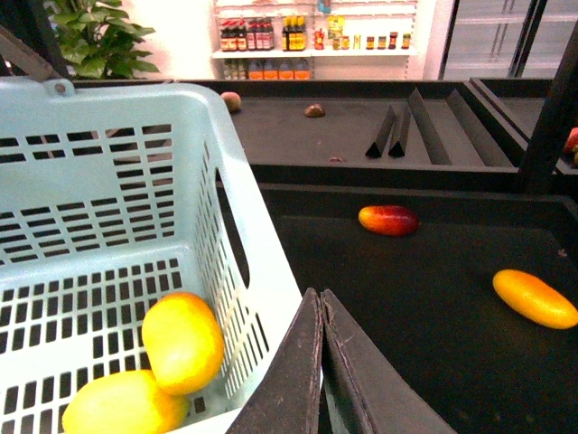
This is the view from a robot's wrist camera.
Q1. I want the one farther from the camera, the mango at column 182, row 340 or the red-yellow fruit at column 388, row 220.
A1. The red-yellow fruit.

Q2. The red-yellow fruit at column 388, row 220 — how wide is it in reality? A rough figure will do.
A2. Close to 66 mm.

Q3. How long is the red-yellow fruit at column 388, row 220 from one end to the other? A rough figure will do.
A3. Somewhere around 122 mm.

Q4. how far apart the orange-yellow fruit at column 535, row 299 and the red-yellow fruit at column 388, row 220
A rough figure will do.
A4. About 289 mm.

